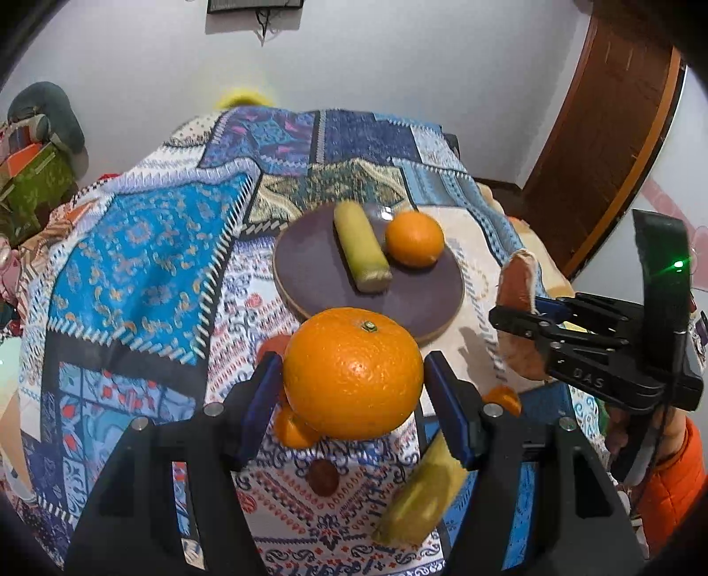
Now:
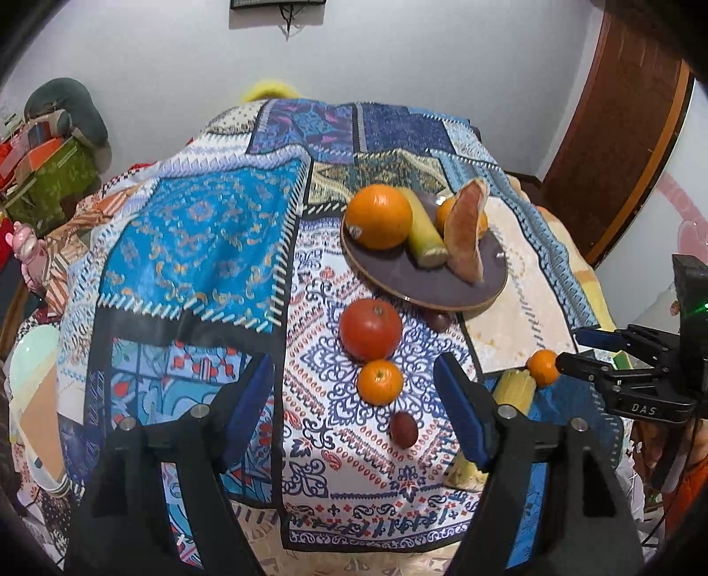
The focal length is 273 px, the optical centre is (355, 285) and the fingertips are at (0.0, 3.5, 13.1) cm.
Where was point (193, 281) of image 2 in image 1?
[123, 309]
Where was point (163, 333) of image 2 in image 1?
[100, 360]
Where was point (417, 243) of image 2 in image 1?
[357, 265]
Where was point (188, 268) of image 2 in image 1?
[122, 294]
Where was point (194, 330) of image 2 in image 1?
[121, 361]
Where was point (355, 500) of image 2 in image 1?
[269, 544]
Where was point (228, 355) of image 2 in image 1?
[149, 388]
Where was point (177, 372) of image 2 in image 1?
[106, 402]
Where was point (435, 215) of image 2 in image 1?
[385, 231]
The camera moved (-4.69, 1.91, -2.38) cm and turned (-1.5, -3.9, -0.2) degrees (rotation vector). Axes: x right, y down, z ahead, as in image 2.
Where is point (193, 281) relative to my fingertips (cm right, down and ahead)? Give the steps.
In image 1: (123, 309)
Lens distortion: too large to triangulate
Depth ~ 21.4 cm
Right of the camera ~ -14.5 cm
Down from the camera ~ -0.4 cm
Offset = (right, down, depth) - fingertips = (-14.5, -0.4, 21.4) - (0.0, 3.5, 13.1) = (-14.5, -3.9, 8.3) cm
If I closed now, would that point be between the fingertips? no
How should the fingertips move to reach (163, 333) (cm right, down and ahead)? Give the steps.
In image 1: (100, 360)
Lens distortion: too large to triangulate
Depth ~ 20.0 cm
Right of the camera ~ -17.4 cm
Down from the camera ~ 4.4 cm
Offset = (right, down, depth) - fingertips = (-17.4, 4.4, 20.0) - (0.0, 3.5, 13.1) = (-17.4, 0.9, 6.9) cm
If I closed now, would that point be between the fingertips? no
